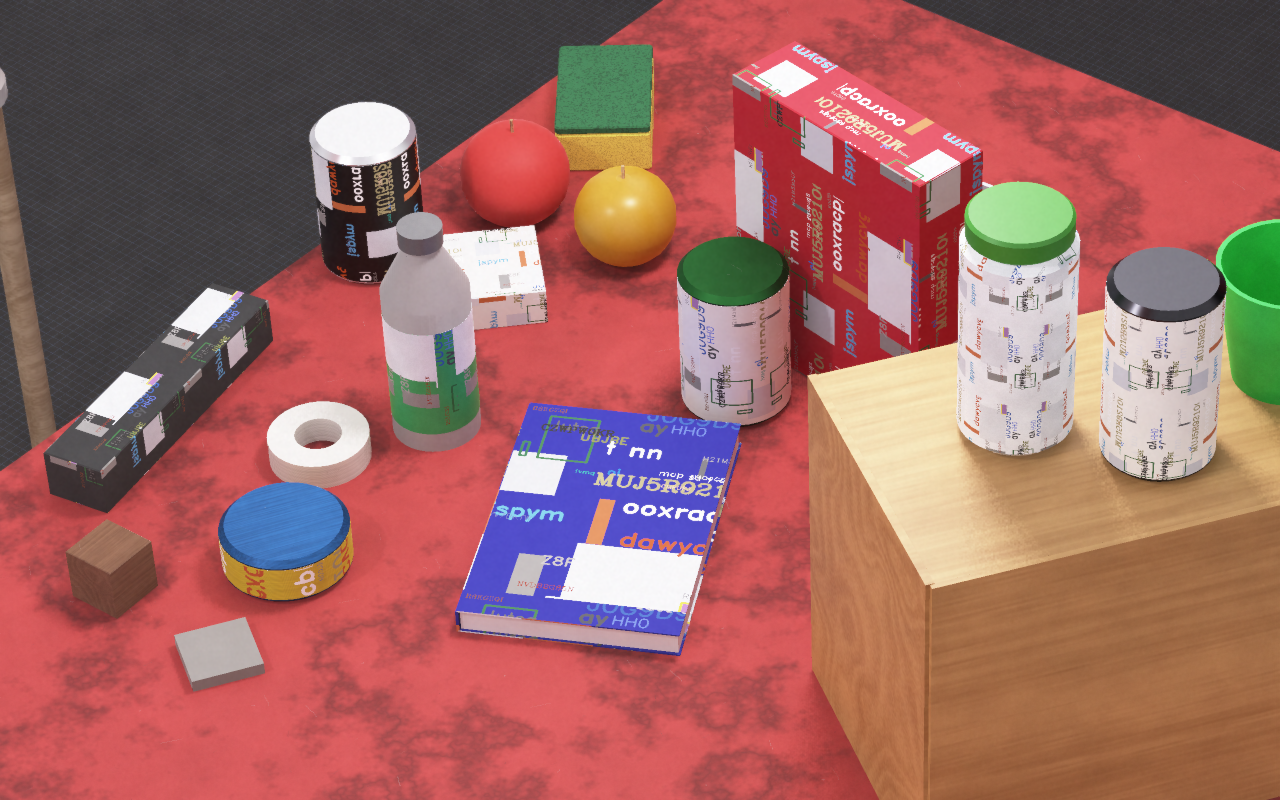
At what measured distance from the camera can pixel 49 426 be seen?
13.609ft

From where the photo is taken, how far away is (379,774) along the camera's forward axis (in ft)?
7.944

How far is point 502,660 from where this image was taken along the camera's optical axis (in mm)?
2496

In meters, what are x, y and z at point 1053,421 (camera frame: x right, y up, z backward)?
(0.234, -0.012, -2.254)

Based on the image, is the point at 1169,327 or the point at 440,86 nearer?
the point at 1169,327

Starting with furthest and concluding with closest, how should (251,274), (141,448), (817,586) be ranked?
(251,274) → (141,448) → (817,586)

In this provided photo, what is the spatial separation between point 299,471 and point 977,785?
22.19 inches

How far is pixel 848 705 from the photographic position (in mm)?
2411

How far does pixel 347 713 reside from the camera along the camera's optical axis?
246.4cm

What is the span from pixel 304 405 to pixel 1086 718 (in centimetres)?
64.2

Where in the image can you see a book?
(601, 529)

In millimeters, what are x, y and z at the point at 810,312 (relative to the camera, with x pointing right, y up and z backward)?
(114, 58, -2664)

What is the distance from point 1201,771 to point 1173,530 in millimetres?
197

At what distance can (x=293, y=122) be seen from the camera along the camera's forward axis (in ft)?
15.161

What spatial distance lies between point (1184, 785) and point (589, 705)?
372mm

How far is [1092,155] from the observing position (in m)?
2.892

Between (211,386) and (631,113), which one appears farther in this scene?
(631,113)

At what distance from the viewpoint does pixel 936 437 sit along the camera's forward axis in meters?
2.285
